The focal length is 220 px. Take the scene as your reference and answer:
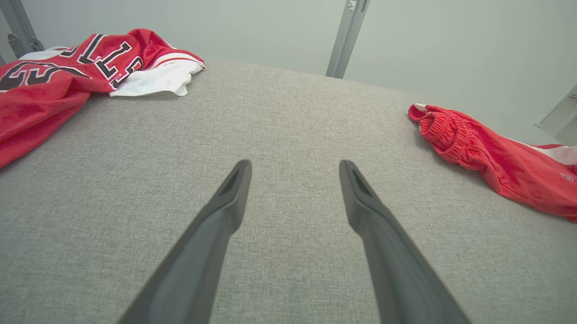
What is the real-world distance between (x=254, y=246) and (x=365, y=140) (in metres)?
0.192

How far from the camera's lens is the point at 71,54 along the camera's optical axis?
264 millimetres

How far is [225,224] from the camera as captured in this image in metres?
0.078

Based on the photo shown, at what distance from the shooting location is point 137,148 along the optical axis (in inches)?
8.25

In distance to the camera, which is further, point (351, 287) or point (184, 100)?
point (184, 100)

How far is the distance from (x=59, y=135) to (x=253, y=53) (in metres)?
0.555

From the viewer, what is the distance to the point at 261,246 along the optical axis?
17.0cm

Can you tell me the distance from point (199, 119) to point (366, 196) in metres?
0.223

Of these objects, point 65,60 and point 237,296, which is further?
point 65,60

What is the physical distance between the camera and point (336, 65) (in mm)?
670

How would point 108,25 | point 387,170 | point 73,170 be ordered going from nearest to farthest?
point 73,170
point 387,170
point 108,25

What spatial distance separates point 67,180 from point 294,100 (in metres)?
0.266

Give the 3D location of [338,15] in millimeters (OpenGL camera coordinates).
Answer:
(142, 394, -609)

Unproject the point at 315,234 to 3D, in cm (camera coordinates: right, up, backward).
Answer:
(2.3, -6.7, -18.5)

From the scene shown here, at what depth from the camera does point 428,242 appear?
0.197 metres

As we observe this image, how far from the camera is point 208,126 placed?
0.816ft

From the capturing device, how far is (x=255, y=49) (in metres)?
0.658

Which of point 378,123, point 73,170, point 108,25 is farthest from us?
point 108,25

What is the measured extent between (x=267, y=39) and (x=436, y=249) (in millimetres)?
649

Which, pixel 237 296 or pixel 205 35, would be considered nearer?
pixel 237 296

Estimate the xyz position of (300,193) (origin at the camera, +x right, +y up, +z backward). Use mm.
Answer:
(12, -37, -208)

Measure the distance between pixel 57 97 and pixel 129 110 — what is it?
2.50 inches

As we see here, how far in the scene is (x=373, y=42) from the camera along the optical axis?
62.9 cm
